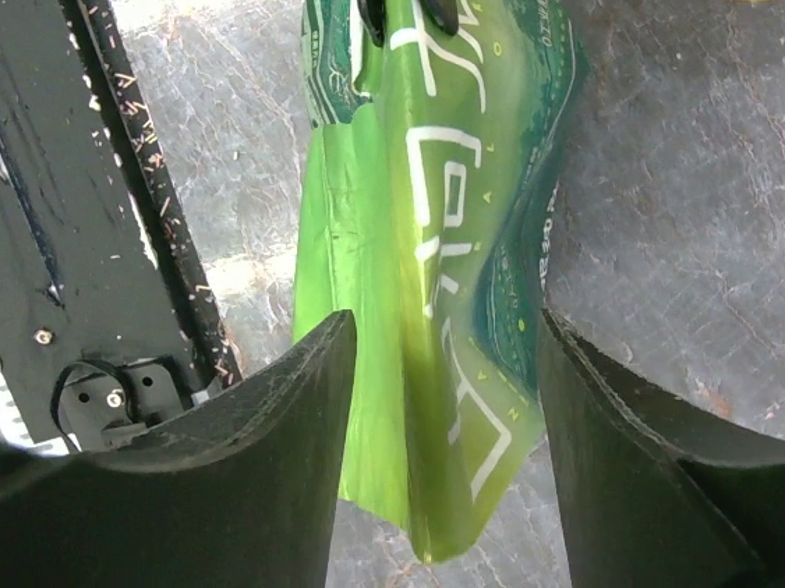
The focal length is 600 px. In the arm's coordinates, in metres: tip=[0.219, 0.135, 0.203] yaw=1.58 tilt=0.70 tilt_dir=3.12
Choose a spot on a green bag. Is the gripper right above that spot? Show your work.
Green bag: pixel (437, 106)
Where the gripper would land: (445, 325)
Offset right in the picture ≈ -0.001 m
Offset up in the picture ≈ 0.053 m
Picture right, in the arm's axes = (cos(yaw), sin(yaw)) = (cos(1.58), sin(1.58)) = (-0.009, 1.000)
Picture up, in the arm's axes = (-sin(yaw), cos(yaw)) = (-1.000, -0.009)
Move = offset right × picture right + offset up × picture up = -0.001 × (-0.009, 1.000) + 0.053 × (-1.000, -0.009) = (-0.053, -0.001) m
Goal = tip + move = (0.219, 0.135) + (-0.053, -0.001) = (0.166, 0.134) m
Distance to move = √((-0.053)² + (-0.001)²) = 0.053 m
Lined up (within 0.02 m)? 0.053 ≥ 0.02, so no
